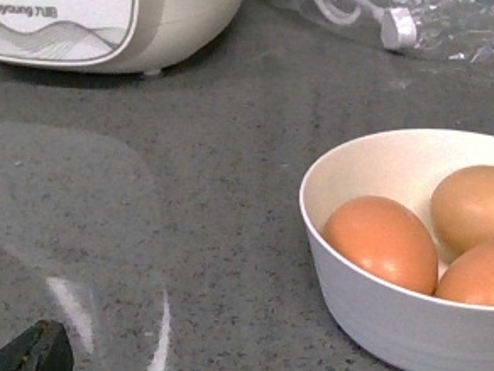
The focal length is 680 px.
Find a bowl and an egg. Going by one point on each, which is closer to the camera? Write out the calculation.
Bowl: pixel (439, 339), depth ≈ 20.8 cm
Egg: pixel (374, 232), depth ≈ 23.7 cm
Comparison: 20.8 < 23.7
Answer: bowl
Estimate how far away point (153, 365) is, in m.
0.24
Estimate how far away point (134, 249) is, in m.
0.29
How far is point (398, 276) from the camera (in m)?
0.23
